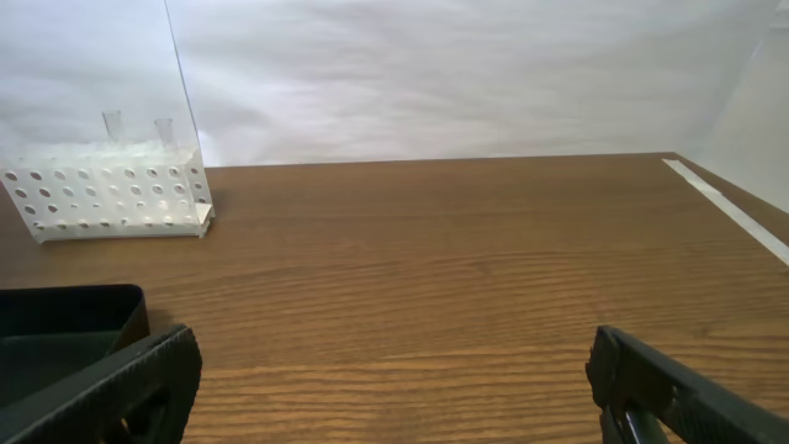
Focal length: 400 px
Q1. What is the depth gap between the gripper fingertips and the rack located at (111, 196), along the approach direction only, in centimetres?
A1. 27.3 cm

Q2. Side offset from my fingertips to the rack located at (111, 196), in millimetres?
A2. left 310 mm

